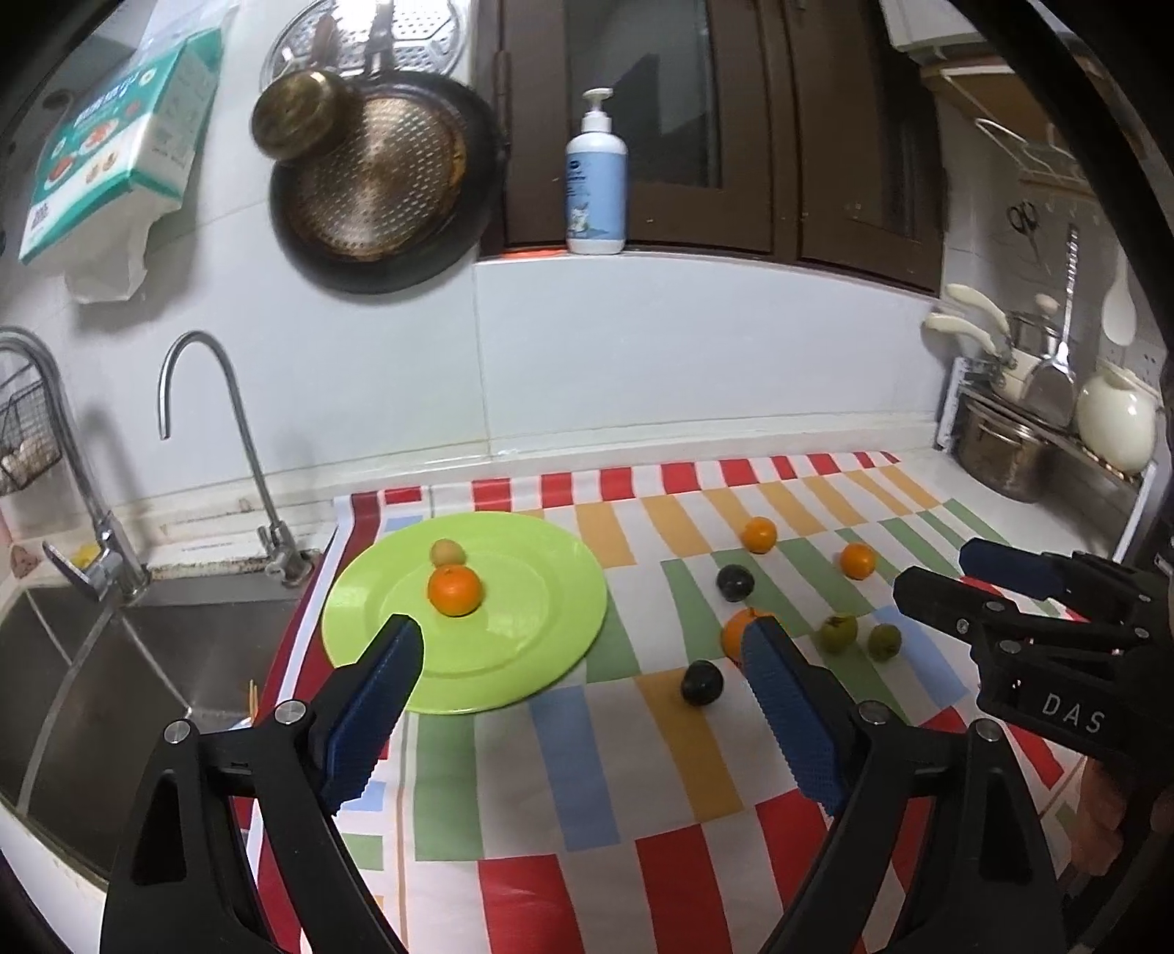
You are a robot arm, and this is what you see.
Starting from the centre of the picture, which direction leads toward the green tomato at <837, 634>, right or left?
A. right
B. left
A. right
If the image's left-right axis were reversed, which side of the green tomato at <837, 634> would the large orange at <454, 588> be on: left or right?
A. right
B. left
A. right
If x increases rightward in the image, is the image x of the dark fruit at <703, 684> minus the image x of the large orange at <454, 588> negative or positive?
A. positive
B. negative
A. positive
